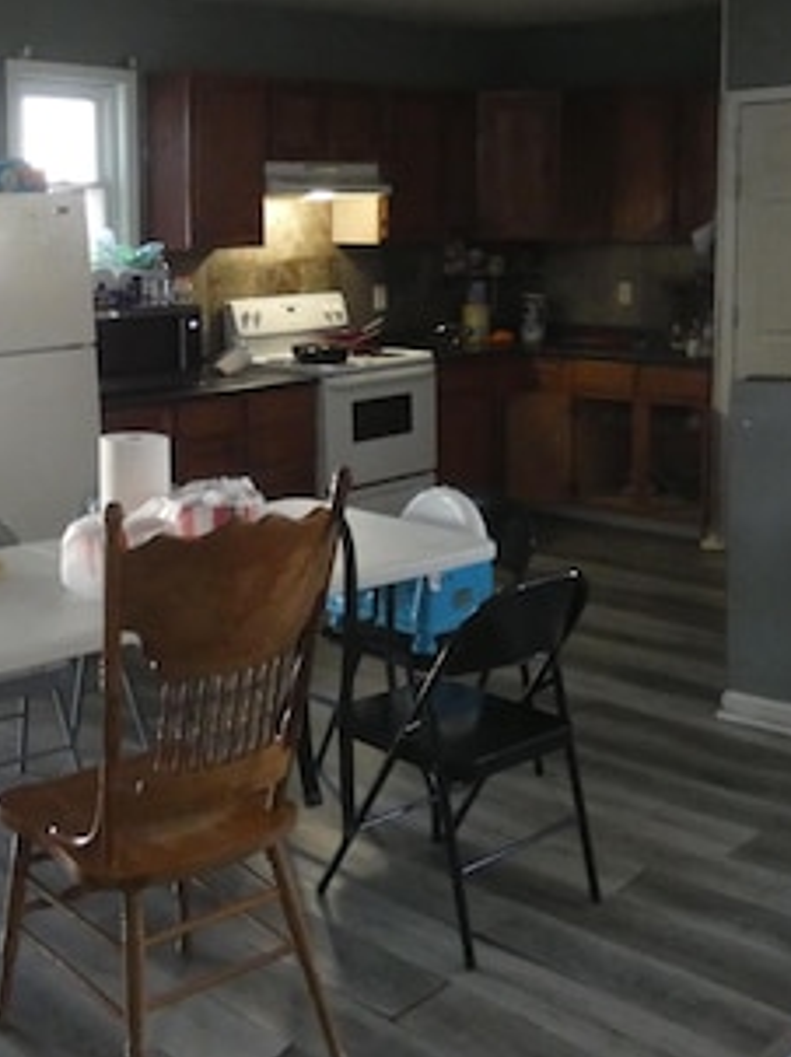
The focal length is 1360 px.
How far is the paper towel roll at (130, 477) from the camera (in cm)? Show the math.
Endpoints: (132, 430), (132, 512)
Actual size ≈ 18.3 cm
Size in pixels = 512 − 430 = 82 px
Depth = focal length × actual size ÷ size in pixels = 1360 × 18.3 ÷ 82 = 303.5 cm
